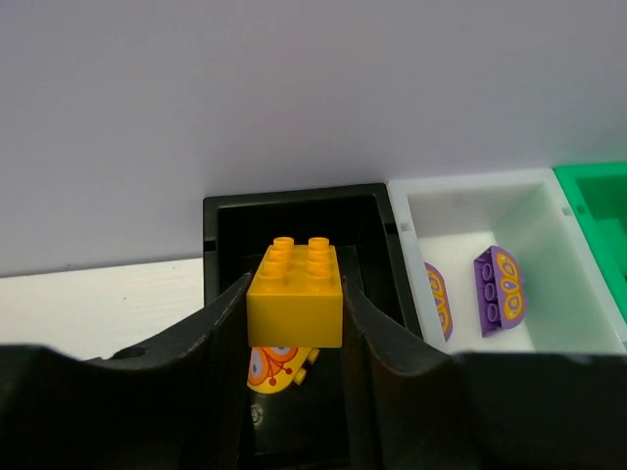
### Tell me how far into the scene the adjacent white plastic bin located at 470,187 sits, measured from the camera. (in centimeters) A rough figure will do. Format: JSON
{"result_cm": 26}

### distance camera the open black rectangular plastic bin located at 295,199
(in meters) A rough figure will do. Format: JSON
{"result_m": 0.25}

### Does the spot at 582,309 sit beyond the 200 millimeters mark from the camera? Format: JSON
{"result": true}

